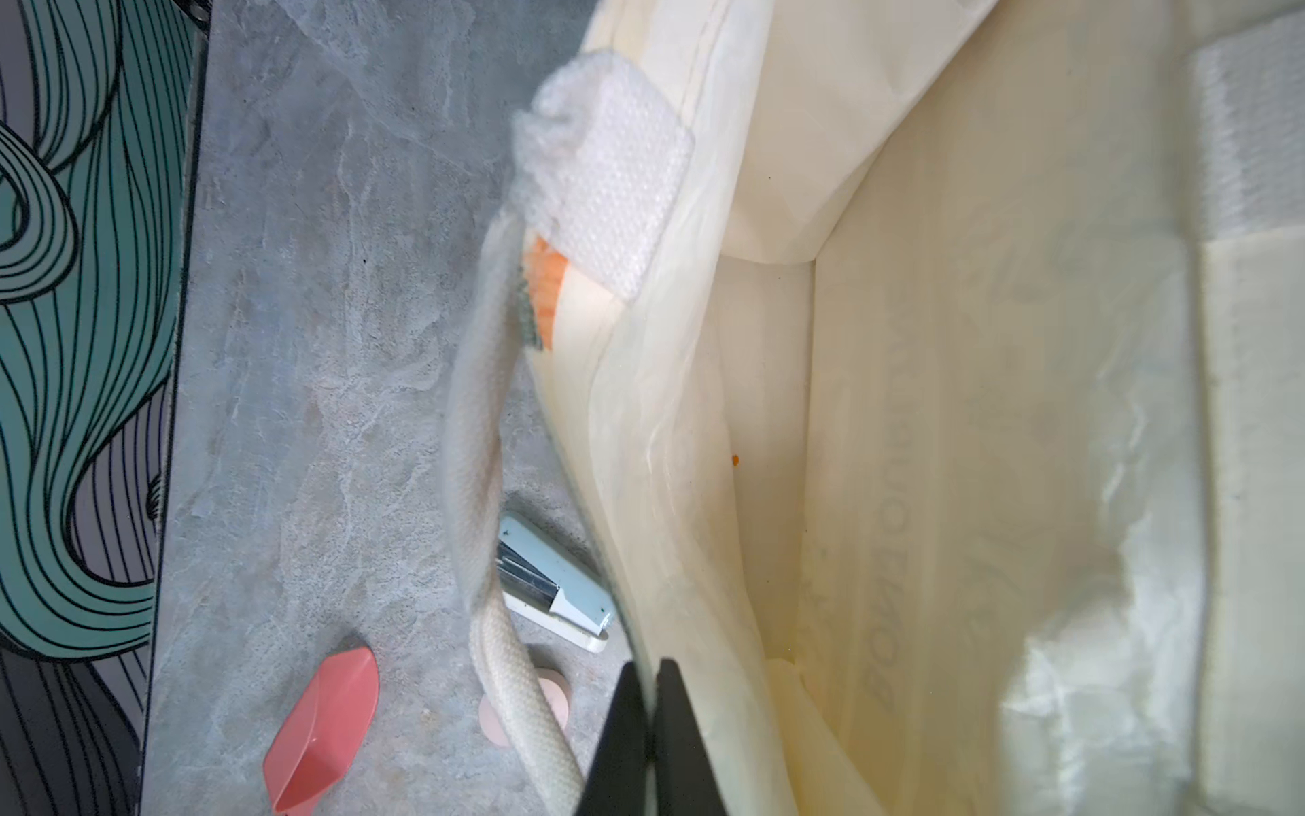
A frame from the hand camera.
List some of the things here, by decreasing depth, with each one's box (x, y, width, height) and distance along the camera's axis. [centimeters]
- pink round object: [478, 669, 92, 78], 31.2 cm
- red plastic scoop: [263, 647, 116, 169], 29.5 cm

